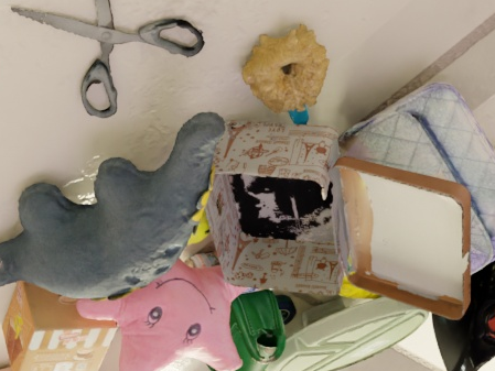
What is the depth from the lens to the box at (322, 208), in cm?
99.6
